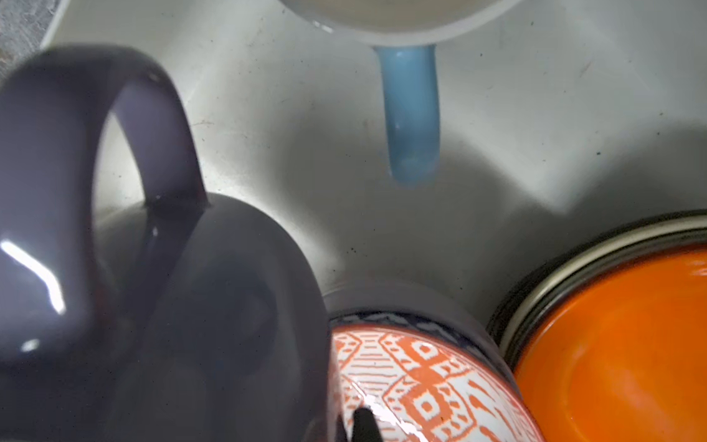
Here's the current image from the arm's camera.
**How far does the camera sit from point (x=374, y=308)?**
Around 6.1 in

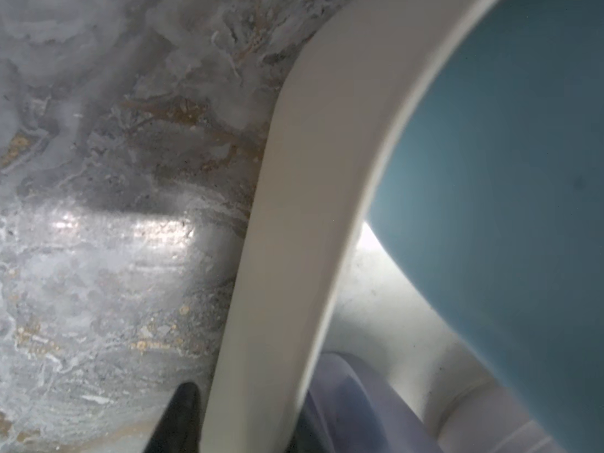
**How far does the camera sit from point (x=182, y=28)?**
Around 4.1 in

